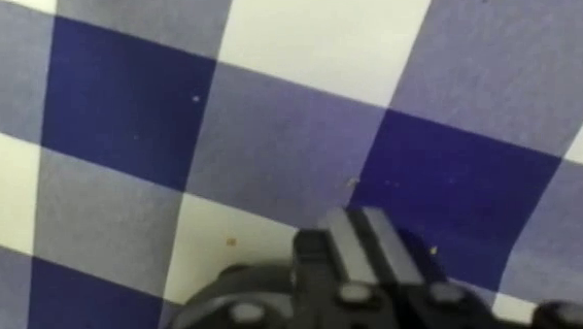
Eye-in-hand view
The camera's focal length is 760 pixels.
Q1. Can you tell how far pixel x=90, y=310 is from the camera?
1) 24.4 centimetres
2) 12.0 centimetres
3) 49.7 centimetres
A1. 1

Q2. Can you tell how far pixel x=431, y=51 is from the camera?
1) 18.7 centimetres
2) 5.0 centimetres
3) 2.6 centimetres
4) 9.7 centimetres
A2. 1

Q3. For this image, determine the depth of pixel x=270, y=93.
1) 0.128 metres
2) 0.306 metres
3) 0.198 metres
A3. 3

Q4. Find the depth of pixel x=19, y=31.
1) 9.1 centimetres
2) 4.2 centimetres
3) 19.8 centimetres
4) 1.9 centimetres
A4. 3

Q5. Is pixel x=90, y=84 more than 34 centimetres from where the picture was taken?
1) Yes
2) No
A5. 2

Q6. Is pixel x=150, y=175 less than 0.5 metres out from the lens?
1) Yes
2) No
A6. 1

